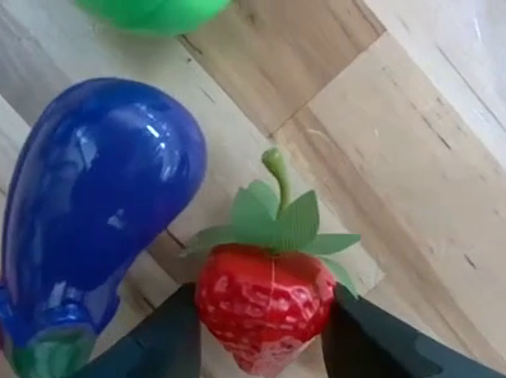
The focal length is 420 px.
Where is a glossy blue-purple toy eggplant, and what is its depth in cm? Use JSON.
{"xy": [111, 163], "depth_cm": 8.1}
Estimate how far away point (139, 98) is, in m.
0.083
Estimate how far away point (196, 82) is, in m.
0.109
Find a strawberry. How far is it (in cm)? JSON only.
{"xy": [267, 280], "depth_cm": 8.9}
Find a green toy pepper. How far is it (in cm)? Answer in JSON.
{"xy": [180, 18], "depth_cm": 8.9}
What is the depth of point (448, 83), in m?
0.110
